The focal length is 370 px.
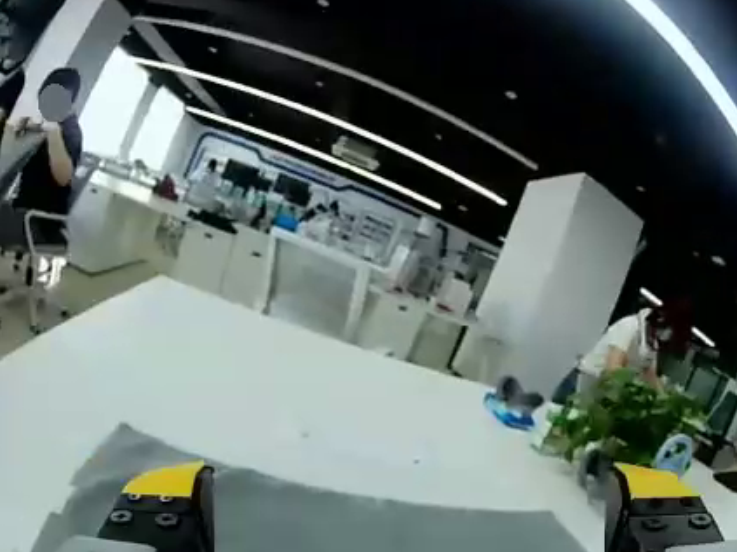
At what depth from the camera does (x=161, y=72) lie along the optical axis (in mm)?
4654

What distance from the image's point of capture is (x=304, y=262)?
1331 millimetres

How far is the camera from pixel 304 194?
230.28 inches

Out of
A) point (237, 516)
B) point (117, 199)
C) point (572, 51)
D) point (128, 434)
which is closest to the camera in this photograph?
point (237, 516)

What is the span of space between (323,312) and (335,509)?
97.2 centimetres

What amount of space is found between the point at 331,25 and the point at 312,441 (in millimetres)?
3563

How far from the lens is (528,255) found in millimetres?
3692

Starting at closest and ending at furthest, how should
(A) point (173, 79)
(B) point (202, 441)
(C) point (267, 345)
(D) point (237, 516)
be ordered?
(D) point (237, 516) < (B) point (202, 441) < (C) point (267, 345) < (A) point (173, 79)

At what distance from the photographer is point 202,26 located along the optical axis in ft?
11.080

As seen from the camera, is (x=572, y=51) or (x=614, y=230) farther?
(x=614, y=230)

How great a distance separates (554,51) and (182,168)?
5.993 metres

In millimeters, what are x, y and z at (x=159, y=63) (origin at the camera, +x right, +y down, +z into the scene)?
(-3293, -3229, 4267)

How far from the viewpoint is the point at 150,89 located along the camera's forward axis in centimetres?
466.6

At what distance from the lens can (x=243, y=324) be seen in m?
0.945

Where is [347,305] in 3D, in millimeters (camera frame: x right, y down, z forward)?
(-73, 101, 1276)

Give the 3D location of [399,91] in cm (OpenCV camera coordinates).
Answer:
(28.3, -204.8, 372.6)

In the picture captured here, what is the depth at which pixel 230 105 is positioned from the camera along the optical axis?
5772 mm

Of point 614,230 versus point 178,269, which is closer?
point 178,269

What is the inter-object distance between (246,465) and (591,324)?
3.841m

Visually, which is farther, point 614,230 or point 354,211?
point 354,211

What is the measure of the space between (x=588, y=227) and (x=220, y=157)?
18.830ft

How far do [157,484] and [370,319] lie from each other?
9.510ft

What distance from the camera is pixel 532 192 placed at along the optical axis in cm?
417.2
